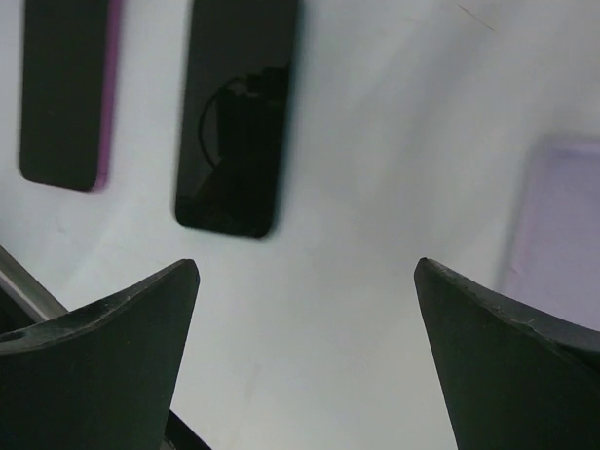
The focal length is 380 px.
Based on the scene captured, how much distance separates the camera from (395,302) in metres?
0.226

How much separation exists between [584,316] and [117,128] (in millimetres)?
308

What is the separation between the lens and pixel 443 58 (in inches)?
8.13

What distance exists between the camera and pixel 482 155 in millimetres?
207

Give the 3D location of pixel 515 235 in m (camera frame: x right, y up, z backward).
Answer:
(0.118, -0.005, -0.206)

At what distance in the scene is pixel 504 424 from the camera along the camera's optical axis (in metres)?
0.083

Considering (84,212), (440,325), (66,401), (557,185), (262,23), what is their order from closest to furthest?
(66,401)
(440,325)
(557,185)
(262,23)
(84,212)

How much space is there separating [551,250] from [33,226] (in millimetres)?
346

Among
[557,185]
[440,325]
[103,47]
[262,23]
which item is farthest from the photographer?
[103,47]

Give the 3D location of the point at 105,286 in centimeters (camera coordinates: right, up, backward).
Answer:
(-14.0, -4.4, -27.4)

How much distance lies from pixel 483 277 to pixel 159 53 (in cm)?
24.3

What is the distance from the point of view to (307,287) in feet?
0.782

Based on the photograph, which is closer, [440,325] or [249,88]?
[440,325]

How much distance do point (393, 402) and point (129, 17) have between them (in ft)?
0.980

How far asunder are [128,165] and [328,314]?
0.167 m

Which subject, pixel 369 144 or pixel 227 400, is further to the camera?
pixel 227 400

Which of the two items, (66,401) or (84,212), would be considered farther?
(84,212)

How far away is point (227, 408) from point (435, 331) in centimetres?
18.7

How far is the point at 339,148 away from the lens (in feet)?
0.738

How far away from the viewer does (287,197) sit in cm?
23.5

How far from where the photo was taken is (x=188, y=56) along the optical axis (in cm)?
23.9

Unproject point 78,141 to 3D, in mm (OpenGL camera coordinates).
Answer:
(-153, 58, -263)

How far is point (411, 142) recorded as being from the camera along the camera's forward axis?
0.215m
